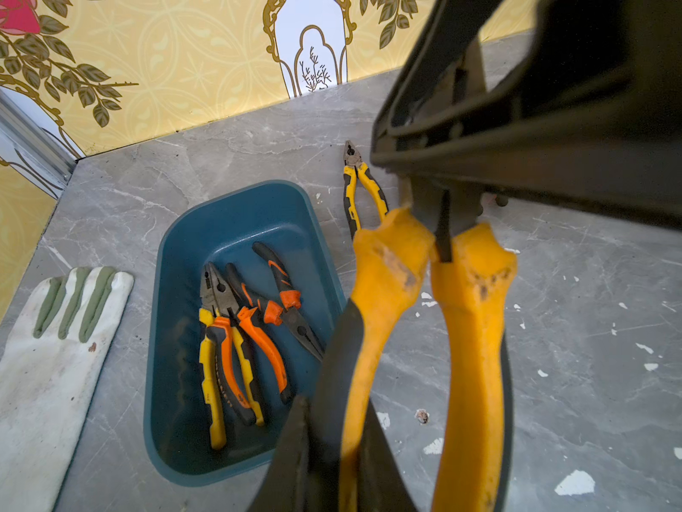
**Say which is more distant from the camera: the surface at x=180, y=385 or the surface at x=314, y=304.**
The surface at x=314, y=304

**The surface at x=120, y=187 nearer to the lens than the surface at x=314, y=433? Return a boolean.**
False

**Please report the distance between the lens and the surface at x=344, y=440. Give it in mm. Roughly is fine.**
~72 mm

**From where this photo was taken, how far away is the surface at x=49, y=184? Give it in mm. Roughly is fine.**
~517 mm

